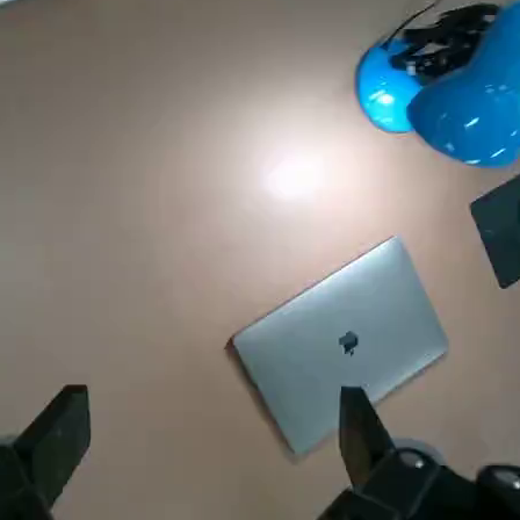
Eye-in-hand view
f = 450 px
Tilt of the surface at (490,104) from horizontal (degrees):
25
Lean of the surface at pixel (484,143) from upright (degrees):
46
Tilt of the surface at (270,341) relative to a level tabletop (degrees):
0
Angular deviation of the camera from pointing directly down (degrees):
18
